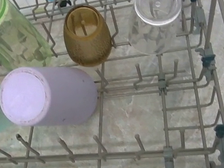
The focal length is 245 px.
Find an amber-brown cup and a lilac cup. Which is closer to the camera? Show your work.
Amber-brown cup: pixel (86, 35), depth ≈ 33.7 cm
Lilac cup: pixel (49, 95), depth ≈ 24.3 cm
Comparison: 24.3 < 33.7
Closer to the camera: lilac cup
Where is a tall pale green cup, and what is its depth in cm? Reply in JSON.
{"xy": [2, 22], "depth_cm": 29.7}
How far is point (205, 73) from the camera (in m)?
0.29
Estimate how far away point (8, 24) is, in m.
0.30
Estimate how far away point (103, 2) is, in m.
0.50
